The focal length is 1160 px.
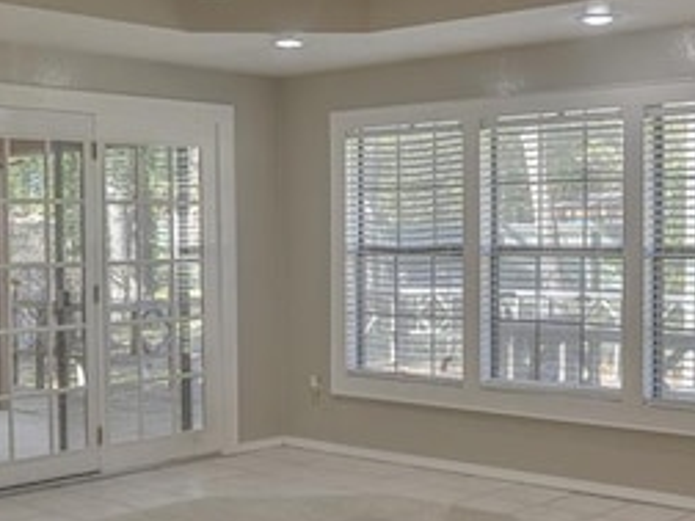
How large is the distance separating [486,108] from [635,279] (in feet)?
4.02

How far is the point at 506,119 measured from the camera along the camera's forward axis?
19.6 feet

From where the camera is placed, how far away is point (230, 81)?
6.77 m

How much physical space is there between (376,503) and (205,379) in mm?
1635

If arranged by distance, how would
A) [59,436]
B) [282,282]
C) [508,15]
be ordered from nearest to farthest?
[508,15] → [59,436] → [282,282]

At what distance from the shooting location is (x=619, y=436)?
559 cm

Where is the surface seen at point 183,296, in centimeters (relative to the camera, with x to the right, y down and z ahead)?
(-93, 21, 662)

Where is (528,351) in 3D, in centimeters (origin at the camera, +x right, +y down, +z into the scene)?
(94, 47, 598)

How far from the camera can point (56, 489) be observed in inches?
232

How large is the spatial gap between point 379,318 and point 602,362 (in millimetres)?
1479

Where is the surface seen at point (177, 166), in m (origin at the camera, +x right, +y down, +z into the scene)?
(-0.95, -0.53, 6.56)

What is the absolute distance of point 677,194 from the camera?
533 cm

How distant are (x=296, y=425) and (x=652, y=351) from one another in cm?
247

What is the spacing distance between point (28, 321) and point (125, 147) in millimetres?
1080

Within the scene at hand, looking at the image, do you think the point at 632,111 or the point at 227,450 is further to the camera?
the point at 227,450

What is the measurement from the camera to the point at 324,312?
6.90 m

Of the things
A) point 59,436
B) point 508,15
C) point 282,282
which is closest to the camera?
point 508,15

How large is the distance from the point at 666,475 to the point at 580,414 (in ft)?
1.66

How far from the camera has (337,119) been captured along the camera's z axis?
676 cm

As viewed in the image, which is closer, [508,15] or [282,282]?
[508,15]

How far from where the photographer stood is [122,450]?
6.30m

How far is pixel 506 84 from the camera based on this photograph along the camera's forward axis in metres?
5.98

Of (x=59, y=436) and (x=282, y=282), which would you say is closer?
(x=59, y=436)
